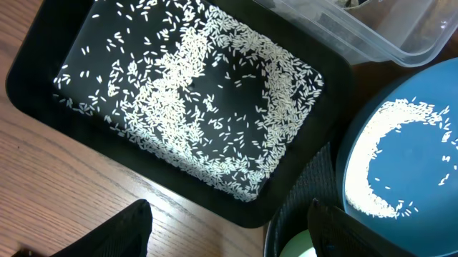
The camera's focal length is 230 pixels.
Looking at the wrist camera feed, what's the up/down separation between the shallow black tray at pixel x=61, y=16 and the gripper's pointing line, in centimetres? Digits only. Count up as positive.
+7.2
For the large blue bowl at pixel x=409, y=168, what's the left/right correction for the gripper, in centimetres? Digits only. Positive means left.
-20.4
The shallow black tray at pixel x=61, y=16 is on the left or the right of the end effector?
left
Is the large blue bowl at pixel x=409, y=168 beyond where the jaws end up after a 9 centimetres advance along their pointing direction?
yes
